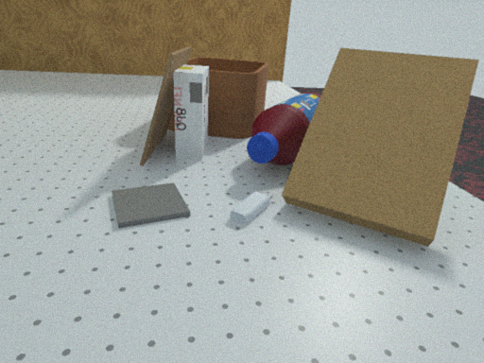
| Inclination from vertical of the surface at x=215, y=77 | 0 degrees |
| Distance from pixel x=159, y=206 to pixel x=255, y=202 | 8 centimetres |
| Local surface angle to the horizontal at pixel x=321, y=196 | 45 degrees |
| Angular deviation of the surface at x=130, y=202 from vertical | 90 degrees |
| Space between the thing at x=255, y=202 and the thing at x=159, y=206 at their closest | 3 centimetres |
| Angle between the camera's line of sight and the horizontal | 25 degrees |
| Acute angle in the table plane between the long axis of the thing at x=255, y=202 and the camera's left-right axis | 58 degrees |
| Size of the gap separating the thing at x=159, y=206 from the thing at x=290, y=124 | 8 centimetres |
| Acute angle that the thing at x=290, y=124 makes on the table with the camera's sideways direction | 63 degrees |
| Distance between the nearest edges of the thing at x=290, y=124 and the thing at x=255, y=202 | 4 centimetres |
